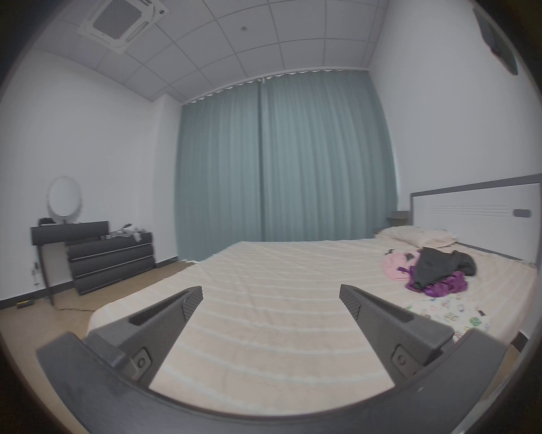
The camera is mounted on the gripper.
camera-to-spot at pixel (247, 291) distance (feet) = 1.9
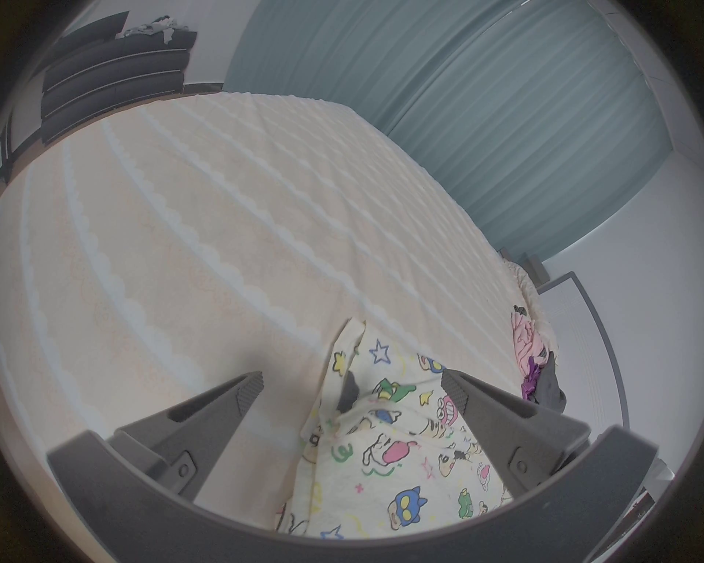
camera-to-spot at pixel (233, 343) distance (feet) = 0.4
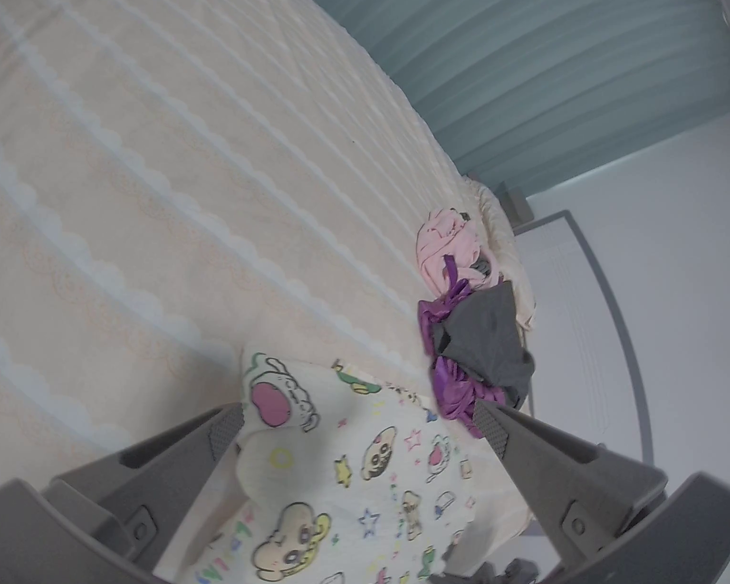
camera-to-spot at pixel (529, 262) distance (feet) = 3.8
